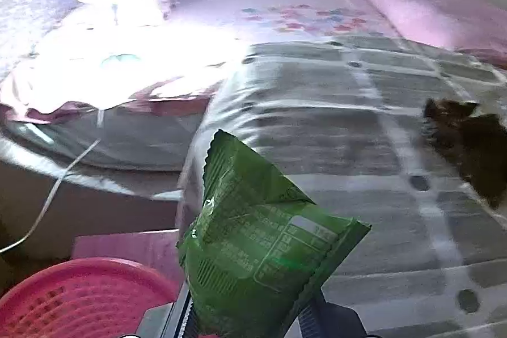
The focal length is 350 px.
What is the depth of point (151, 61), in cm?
76.7
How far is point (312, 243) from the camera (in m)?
0.09
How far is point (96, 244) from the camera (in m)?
0.50
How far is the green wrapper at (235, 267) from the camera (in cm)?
10.2
